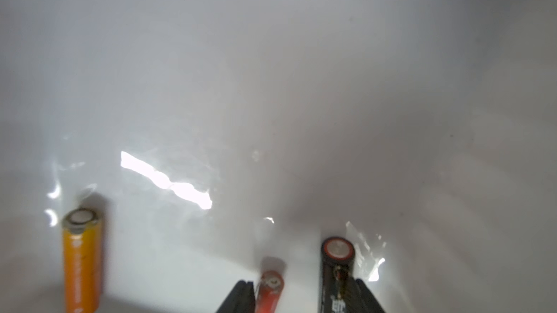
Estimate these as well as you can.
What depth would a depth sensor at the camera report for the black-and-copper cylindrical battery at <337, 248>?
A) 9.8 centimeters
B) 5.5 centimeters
A) 9.8 centimeters
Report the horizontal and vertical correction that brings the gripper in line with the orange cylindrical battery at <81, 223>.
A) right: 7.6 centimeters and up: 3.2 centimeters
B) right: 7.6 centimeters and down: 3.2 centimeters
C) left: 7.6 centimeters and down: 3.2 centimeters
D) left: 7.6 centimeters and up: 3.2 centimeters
D) left: 7.6 centimeters and up: 3.2 centimeters
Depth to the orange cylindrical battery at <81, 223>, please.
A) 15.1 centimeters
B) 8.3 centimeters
B) 8.3 centimeters
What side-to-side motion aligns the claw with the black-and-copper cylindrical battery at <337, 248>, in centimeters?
right: 1.4 centimeters
